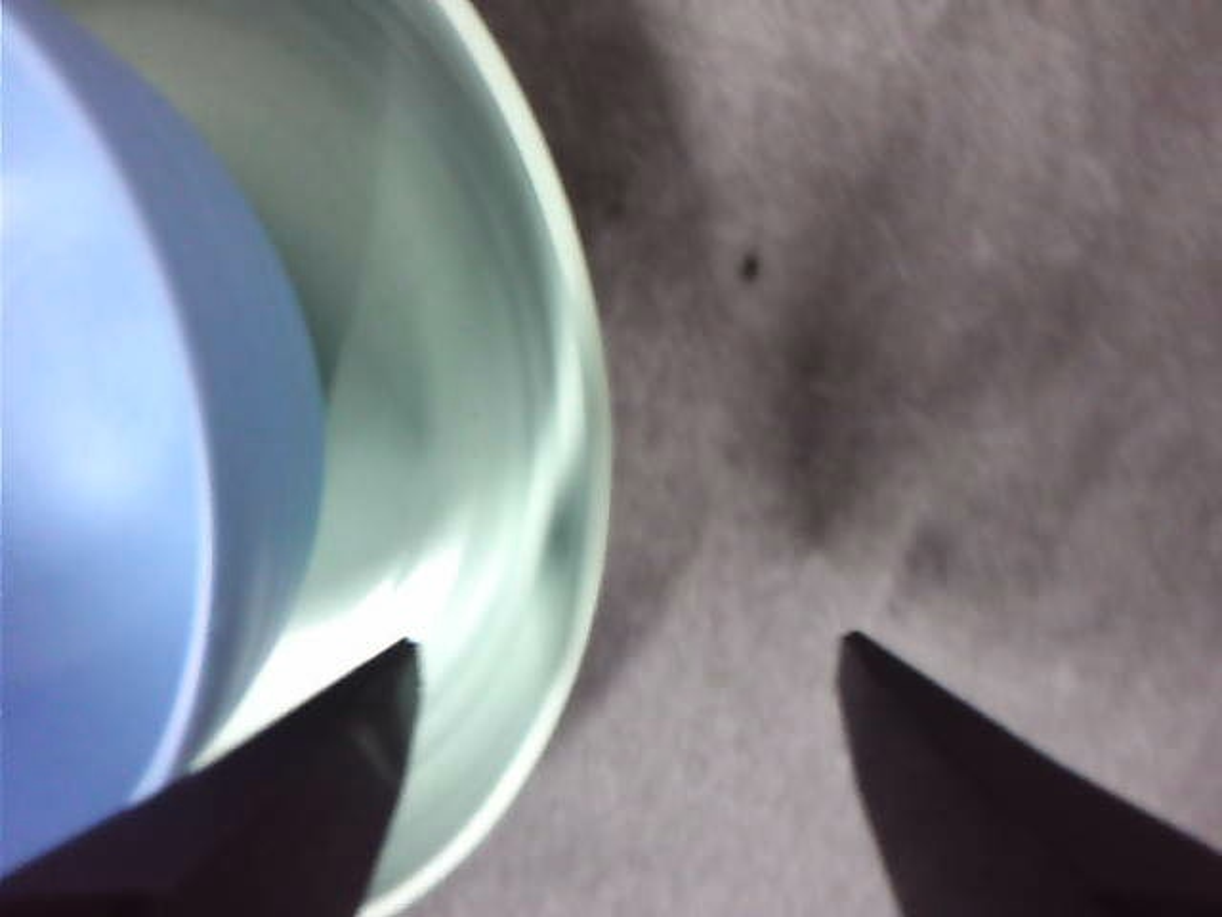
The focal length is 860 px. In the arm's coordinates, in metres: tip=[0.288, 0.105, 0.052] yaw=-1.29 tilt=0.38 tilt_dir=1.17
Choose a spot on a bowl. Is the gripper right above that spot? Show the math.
Bowl: at (98, 480)
Where the gripper would land: (679, 606)
Gap right in the image ≈ -0.114 m
Gap up in the image ≈ 0.017 m
Image right, in the arm's axes = (cos(yaw), sin(yaw)) = (cos(-1.29), sin(-1.29)) = (0.277, -0.961)
Image up, in the arm's axes = (-sin(yaw), cos(yaw)) = (0.961, 0.277)
Move = gap right * image right + gap up * image up = -0.114 * (0.277, -0.961) + 0.017 * (0.961, 0.277) = (-0.015, 0.114) m
Goal = tip + move = (0.288, 0.105) + (-0.015, 0.114) = (0.273, 0.219) m
Distance to move = sqrt((-0.015)^2 + 0.114^2) = 0.115 m
Lined up (within 0.02 m)? 0.115 >= 0.02, so no
